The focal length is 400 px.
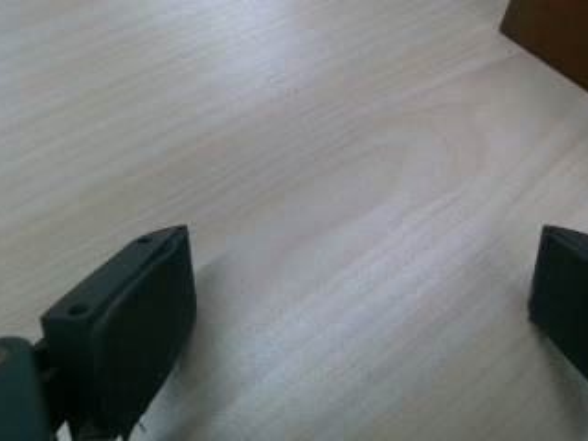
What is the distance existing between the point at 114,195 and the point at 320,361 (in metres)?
0.080

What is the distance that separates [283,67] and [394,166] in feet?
0.192

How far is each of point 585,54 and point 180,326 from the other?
6.31 inches

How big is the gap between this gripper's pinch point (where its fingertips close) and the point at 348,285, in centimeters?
1.1

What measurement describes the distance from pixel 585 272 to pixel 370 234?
0.188 ft

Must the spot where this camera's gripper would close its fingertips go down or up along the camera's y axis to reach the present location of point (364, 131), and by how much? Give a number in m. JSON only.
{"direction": "up", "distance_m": 0.038}

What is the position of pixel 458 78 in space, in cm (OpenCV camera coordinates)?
(6.3, -5.4, 14.7)

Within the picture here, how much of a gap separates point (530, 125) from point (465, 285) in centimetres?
6.8

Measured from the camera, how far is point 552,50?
14.5cm

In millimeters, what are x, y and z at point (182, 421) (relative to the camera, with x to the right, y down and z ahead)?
(-27, 49, 99)

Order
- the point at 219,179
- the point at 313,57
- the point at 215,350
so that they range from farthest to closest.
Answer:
the point at 313,57 → the point at 219,179 → the point at 215,350

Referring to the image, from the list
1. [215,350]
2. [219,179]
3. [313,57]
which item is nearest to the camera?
[215,350]

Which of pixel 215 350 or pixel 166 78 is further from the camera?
pixel 166 78

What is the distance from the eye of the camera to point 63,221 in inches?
4.91

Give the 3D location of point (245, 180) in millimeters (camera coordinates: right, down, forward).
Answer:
(-15, -13, 129)

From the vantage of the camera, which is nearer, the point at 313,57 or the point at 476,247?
the point at 476,247

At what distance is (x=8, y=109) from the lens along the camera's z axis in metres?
0.147

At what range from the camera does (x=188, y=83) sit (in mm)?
147

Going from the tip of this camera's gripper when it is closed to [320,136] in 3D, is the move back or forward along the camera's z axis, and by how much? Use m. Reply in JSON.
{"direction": "forward", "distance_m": 0.024}

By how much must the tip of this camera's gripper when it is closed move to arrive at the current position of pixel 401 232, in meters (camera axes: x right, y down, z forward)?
(0.015, -0.004, 0.007)

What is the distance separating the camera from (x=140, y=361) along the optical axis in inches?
2.69

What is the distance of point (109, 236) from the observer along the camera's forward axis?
0.401ft

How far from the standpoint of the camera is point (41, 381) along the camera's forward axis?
0.053 meters

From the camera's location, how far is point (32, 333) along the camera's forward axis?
0.352ft

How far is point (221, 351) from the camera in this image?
0.349 ft

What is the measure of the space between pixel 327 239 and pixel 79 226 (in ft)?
0.244
